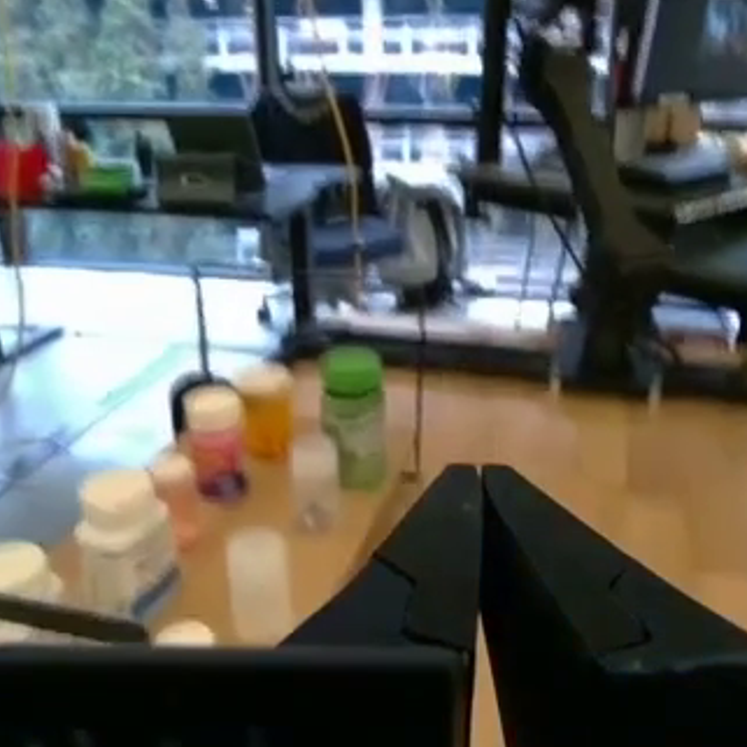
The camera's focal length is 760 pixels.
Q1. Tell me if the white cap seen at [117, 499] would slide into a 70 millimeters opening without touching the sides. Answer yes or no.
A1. Yes

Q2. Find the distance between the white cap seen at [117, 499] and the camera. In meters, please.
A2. 0.422

